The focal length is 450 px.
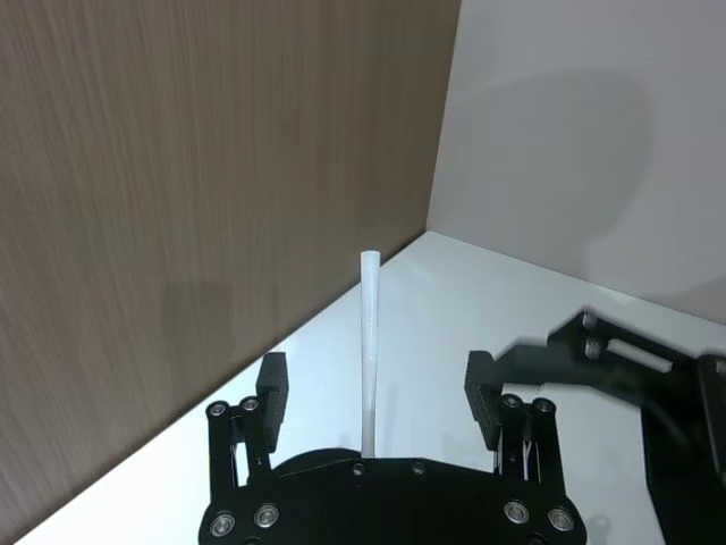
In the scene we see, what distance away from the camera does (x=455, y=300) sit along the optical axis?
576 millimetres

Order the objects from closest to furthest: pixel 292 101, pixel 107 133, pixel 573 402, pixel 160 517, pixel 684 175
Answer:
1. pixel 107 133
2. pixel 160 517
3. pixel 292 101
4. pixel 573 402
5. pixel 684 175

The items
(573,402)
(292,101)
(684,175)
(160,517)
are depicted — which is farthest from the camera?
(684,175)

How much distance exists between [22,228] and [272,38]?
8.17 inches

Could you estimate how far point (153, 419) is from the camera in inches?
13.86

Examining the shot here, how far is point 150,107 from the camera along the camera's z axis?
0.855 ft

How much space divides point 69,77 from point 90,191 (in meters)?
0.06

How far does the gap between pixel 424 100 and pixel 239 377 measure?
1.330ft

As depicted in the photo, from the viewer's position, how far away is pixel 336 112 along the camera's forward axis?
420 millimetres

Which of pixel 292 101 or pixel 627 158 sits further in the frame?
pixel 627 158

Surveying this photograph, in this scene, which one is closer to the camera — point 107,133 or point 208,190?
point 107,133

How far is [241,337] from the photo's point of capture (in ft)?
1.36

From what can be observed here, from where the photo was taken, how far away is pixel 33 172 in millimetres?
220

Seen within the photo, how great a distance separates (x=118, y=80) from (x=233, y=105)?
0.09m

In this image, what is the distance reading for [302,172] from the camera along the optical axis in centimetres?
40.7

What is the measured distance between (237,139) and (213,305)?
0.442ft

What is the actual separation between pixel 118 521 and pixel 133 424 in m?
0.07

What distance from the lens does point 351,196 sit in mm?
498

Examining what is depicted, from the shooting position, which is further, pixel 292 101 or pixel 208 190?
pixel 292 101

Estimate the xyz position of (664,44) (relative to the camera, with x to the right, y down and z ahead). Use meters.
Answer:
(0.337, -0.256, 0.492)

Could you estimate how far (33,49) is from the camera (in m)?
0.20

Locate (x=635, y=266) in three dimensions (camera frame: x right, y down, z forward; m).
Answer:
(0.382, -0.012, 0.617)

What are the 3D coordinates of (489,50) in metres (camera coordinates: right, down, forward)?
(0.168, -0.295, 0.583)
